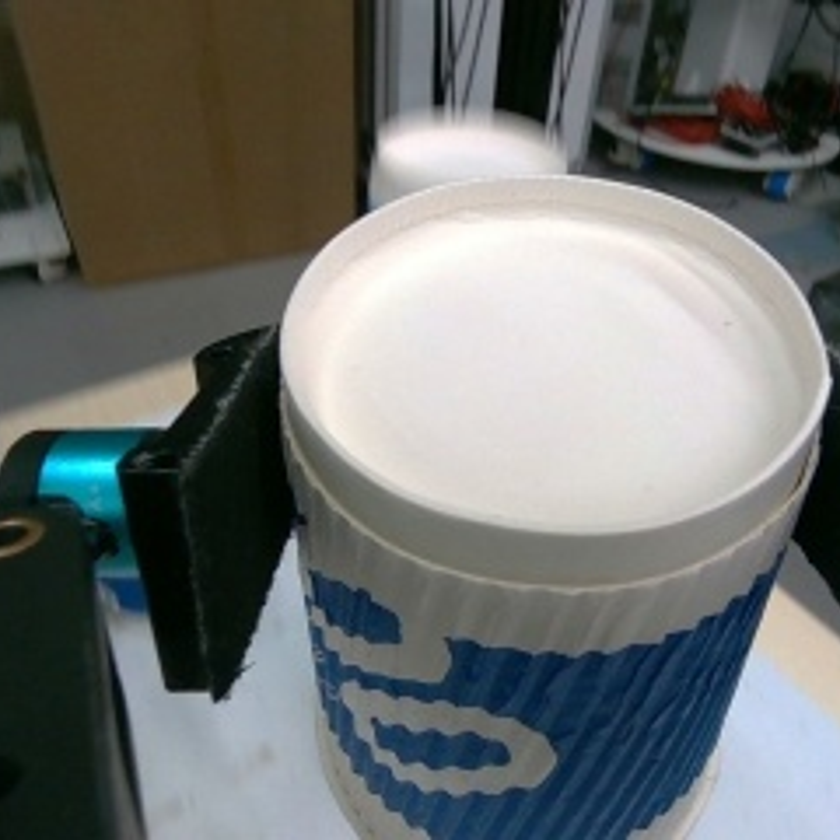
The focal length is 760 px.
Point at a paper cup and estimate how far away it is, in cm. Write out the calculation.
Location: (558, 362)
Opposite edges: (302, 507), (796, 507)
Size in the image = 796 - 302 = 494 px
Actual size ≈ 5.3 cm
Depth = focal length · actual size / size in the image = 760 · 5.3 / 494 = 8.2 cm
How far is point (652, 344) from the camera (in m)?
0.09
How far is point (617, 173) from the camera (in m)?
2.83
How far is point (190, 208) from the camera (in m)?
1.92
